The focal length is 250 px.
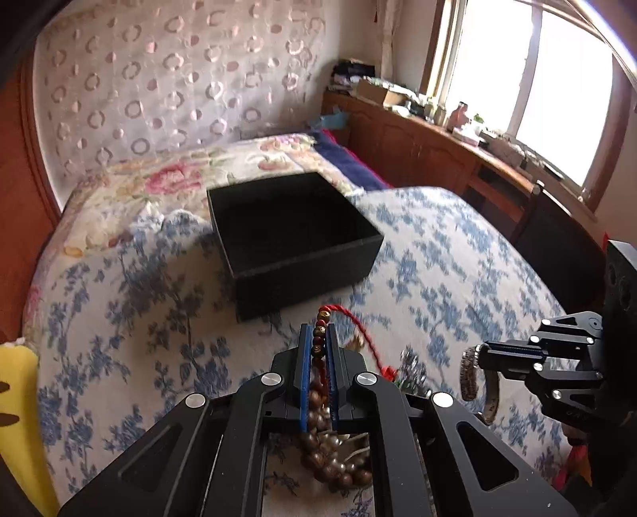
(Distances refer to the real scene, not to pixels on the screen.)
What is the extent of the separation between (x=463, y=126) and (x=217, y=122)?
174.9cm

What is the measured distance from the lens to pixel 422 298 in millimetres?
232

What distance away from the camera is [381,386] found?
0.074 m

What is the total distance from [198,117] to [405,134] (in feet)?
4.942

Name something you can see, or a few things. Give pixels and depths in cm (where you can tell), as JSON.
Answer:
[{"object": "red cord bracelet", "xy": [360, 329]}, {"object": "bangle", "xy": [468, 374]}, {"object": "open black box", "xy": [295, 235], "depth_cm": 26.0}, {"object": "cluttered wooden sideboard", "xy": [430, 139], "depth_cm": 117.9}]

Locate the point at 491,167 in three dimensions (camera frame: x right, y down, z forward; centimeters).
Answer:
(87.1, -51.9, 92.5)

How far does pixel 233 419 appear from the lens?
58 mm

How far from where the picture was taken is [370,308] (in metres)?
0.217

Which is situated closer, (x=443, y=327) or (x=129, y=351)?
(x=129, y=351)

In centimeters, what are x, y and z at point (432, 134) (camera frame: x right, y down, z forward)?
(66.1, -78.8, 114.8)

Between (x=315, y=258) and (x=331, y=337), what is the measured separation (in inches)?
3.12

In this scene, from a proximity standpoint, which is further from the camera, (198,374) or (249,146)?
(249,146)

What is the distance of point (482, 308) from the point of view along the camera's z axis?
232 mm

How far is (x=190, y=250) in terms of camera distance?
23.5 centimetres

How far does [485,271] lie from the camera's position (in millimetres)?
276

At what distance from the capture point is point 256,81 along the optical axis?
1445 mm

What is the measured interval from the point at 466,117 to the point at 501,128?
1.062 feet

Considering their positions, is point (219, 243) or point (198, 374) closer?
point (198, 374)
